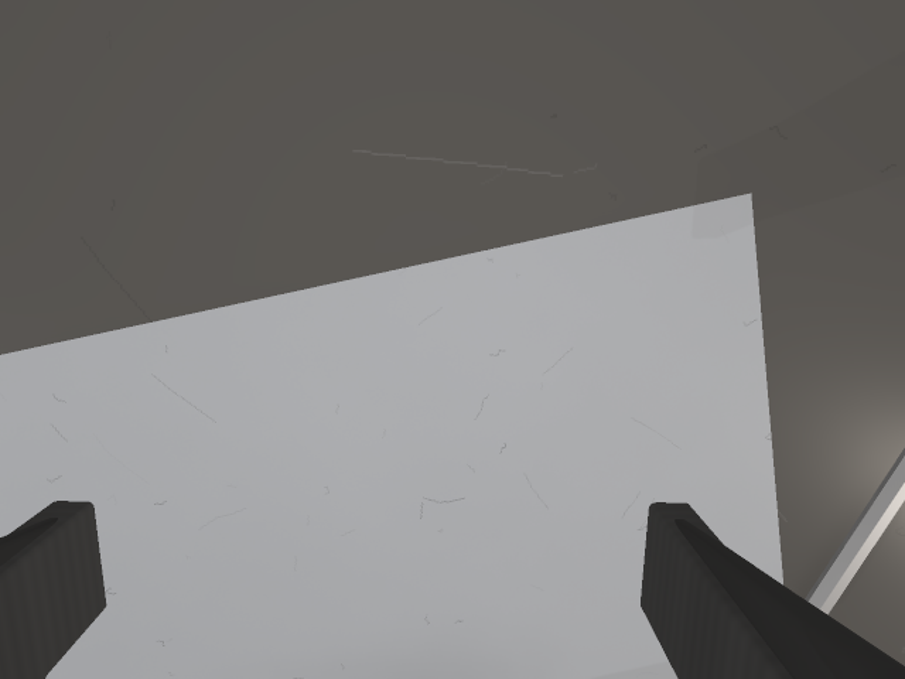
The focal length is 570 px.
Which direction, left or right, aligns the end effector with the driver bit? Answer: For the driver bit, it's right.
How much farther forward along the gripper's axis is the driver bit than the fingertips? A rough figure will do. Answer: Roughly 3 inches.
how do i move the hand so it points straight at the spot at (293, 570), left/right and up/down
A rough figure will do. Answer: Approximately 1 inch left and 2 inches down.
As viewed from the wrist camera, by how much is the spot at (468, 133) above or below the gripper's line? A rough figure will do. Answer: Around 3 inches up, I think.
